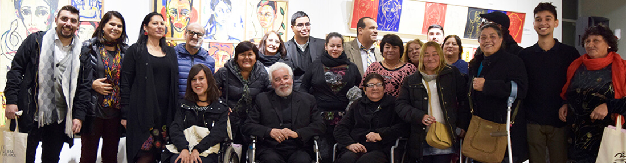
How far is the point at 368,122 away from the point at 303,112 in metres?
0.54

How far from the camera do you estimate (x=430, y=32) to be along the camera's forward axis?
4525mm

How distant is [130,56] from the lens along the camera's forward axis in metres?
3.35

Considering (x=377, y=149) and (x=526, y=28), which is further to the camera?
(x=526, y=28)

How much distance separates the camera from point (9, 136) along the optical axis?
124 inches

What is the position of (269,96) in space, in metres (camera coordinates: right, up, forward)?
(-0.36, -0.13, 3.55)

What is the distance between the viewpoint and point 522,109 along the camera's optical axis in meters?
3.14

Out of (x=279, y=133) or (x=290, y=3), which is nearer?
(x=279, y=133)

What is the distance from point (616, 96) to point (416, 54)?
1513 millimetres

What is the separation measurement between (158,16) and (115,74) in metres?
0.58

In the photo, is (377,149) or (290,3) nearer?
(377,149)

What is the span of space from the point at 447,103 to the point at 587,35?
3.65 feet

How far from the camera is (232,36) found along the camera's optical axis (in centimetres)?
460

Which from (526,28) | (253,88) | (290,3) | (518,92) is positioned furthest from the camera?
(526,28)

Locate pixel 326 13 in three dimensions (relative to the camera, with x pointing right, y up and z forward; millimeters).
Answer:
(160, 787, 4958)

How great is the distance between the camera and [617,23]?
689cm

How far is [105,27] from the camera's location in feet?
11.1

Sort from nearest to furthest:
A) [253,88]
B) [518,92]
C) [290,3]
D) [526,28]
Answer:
[518,92], [253,88], [290,3], [526,28]

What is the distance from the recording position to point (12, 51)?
4106 mm

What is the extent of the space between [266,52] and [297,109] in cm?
83

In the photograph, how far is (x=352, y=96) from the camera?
3.66 metres

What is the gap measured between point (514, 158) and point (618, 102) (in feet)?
2.52

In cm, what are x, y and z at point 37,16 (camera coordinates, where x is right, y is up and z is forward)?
(-260, 62, 409)
